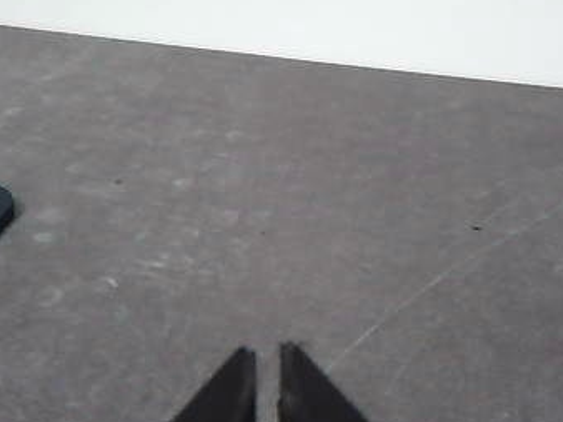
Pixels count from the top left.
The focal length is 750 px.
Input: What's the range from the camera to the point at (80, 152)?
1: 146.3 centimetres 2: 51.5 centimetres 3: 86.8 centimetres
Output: 2
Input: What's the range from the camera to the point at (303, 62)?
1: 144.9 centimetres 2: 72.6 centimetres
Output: 2
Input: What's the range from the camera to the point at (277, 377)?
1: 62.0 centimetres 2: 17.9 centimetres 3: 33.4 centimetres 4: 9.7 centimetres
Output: 3
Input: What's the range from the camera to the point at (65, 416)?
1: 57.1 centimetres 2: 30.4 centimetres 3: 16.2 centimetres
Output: 2
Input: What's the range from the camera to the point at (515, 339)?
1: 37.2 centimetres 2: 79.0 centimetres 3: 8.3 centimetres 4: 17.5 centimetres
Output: 1
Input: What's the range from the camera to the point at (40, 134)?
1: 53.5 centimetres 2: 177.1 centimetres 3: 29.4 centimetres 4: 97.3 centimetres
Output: 1
